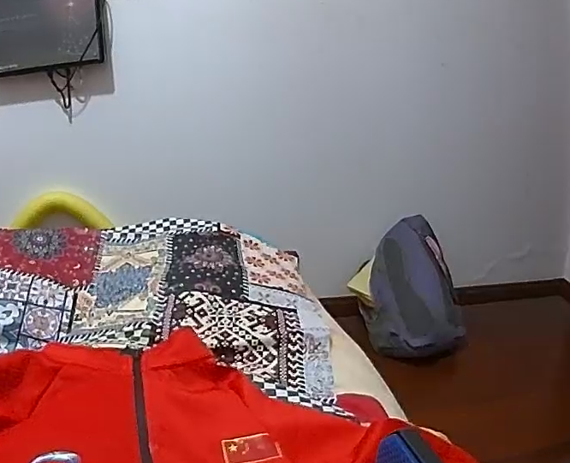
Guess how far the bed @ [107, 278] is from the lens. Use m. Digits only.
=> 0.91
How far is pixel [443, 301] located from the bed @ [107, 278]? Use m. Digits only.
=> 1.15
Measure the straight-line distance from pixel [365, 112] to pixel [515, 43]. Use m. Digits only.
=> 0.71
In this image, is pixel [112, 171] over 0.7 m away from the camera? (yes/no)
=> yes
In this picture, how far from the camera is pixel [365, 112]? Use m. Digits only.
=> 1.76
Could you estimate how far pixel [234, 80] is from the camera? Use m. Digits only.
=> 1.65
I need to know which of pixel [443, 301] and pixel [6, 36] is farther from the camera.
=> pixel [443, 301]
